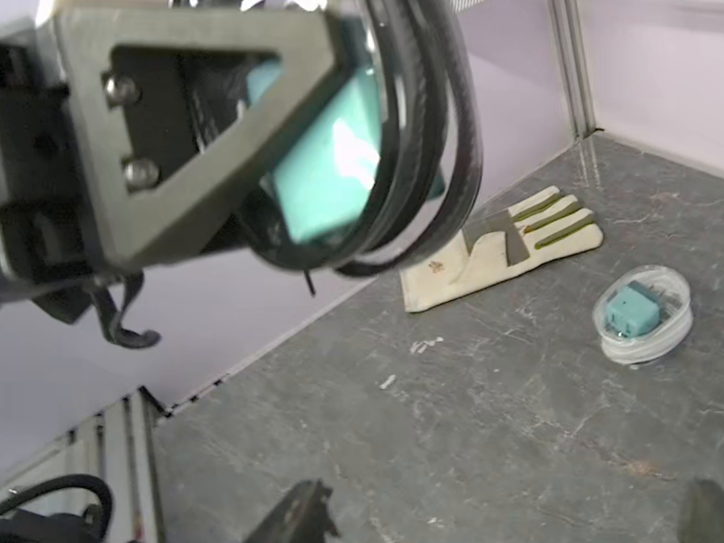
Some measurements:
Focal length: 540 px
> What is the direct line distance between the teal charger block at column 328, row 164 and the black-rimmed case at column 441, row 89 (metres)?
0.032 metres.
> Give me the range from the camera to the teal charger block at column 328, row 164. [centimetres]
13.4 centimetres.
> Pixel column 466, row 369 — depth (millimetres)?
565 millimetres.
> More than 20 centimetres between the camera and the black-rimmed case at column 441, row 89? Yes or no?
No.
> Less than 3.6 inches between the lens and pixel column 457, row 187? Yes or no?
No.
